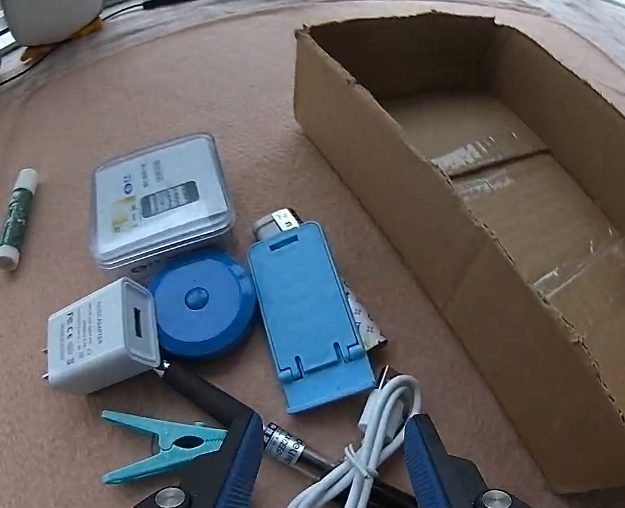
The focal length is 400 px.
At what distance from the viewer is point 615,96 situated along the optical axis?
0.337 meters

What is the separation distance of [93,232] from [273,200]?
0.306ft

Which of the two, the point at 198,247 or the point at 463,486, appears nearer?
the point at 463,486

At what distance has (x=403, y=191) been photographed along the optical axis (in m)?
0.161

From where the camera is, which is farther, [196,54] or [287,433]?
[196,54]

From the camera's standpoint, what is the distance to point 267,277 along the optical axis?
6.82 inches

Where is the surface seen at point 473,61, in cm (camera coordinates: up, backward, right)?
(15.3, -26.7, 12.0)

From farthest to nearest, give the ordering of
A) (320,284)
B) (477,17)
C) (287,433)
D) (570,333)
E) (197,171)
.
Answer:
1. (477,17)
2. (197,171)
3. (320,284)
4. (287,433)
5. (570,333)

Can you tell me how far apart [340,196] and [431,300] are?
0.074m

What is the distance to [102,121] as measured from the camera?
256 millimetres

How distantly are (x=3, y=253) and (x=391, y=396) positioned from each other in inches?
8.42

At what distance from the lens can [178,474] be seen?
0.441 ft

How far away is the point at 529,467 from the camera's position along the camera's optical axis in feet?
0.447

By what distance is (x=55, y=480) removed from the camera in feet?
0.419

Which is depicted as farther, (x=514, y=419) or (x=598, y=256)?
(x=598, y=256)

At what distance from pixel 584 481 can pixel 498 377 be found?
5.8 centimetres

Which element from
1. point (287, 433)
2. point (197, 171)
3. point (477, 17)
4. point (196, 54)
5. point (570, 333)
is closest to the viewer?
point (570, 333)

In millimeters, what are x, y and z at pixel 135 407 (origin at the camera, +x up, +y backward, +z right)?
(-62, -149, -76)

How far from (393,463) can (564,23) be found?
65.5 centimetres

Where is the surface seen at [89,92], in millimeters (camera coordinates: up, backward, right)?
(142, -283, -187)

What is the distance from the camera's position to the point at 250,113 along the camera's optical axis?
256 millimetres

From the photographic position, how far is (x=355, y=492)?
0.124 meters

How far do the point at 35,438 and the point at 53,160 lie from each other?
0.187m
